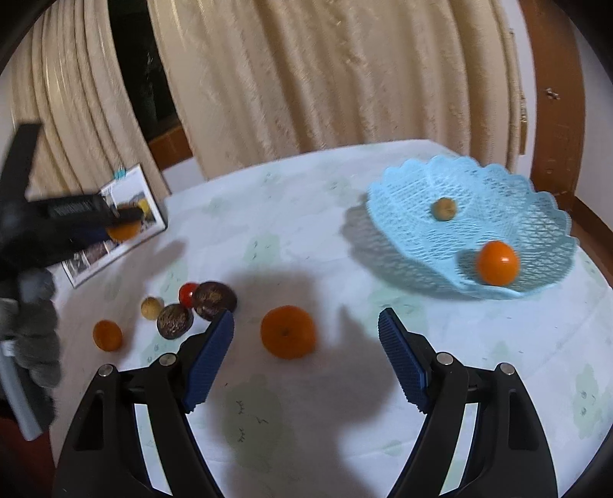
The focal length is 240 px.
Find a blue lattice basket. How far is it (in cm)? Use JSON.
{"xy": [499, 204], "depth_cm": 20.8}
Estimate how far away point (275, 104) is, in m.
0.612
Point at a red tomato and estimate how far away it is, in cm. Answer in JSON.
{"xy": [186, 291], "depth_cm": 21.7}
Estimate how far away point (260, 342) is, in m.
0.181
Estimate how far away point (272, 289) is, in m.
0.224
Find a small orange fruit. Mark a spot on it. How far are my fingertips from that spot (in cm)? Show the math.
Where the fingertips would meet: pixel (305, 316), depth: about 12.9 cm
Small orange fruit: pixel (286, 329), depth: about 15.0 cm
Ahead = object depth - fingertip depth = 15.0 - 12.9 = 2.1 cm
Right of the fingertips: about -1.3 cm
Down from the fingertips: about 1.5 cm
Distance = sqrt(ahead^2 + right^2 + down^2) = sqrt(2.1^2 + (-1.3)^2 + 1.5^2) = 2.9 cm
